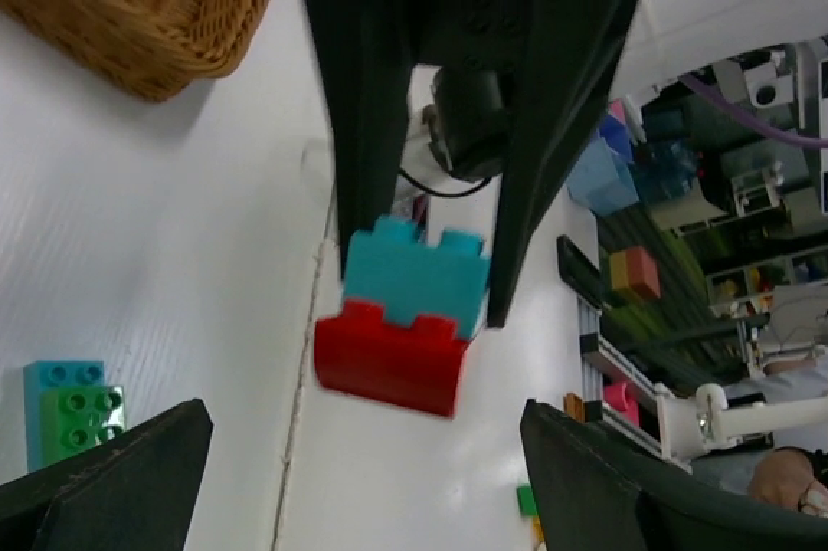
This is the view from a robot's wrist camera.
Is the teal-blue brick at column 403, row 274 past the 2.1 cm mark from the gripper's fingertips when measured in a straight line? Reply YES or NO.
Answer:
YES
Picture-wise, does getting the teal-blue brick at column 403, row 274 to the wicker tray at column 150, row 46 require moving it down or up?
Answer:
Up
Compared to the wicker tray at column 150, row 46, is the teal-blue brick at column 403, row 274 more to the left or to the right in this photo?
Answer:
Right
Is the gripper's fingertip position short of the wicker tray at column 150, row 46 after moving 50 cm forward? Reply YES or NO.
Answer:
NO
